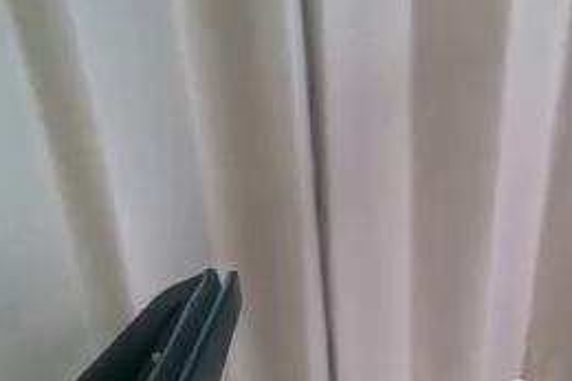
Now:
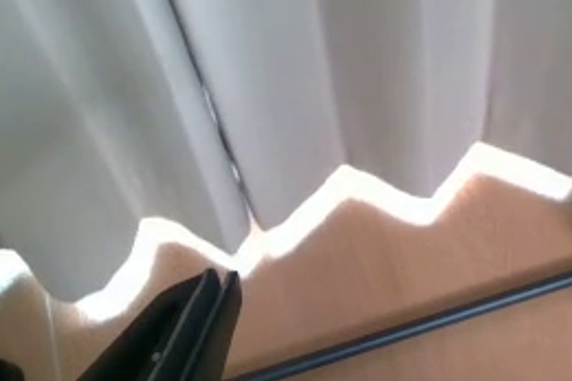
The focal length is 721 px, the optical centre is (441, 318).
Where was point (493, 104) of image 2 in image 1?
[531, 350]
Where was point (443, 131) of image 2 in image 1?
[495, 358]
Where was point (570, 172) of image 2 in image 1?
out of view
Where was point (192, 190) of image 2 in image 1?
out of view
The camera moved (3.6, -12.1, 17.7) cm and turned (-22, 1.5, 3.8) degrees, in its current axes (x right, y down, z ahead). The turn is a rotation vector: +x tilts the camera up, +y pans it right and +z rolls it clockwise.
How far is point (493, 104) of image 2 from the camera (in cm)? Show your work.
Match in image 1: (531, 350)
Lens distortion: small
With the camera's turn undone = (531, 350) rotated by (22, -1.5, -3.8) degrees = (509, 58)
Disparity in y = 58 - 104 = -46 px
Pixels from centre = 58 - 318 = -260 px
Depth = (focal length · move down - pixels from centre · move ahead) / disparity = (721 · (-12.1) - (-260) · 17.7) / (-46) = (-8724.1 - (-4602)) / (-46) = -4122.1 / (-46) = 89.6 cm
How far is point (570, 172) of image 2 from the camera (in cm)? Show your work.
Match in image 1: out of view, so can't triangulate
Estimated depth ≈ 97.1 cm
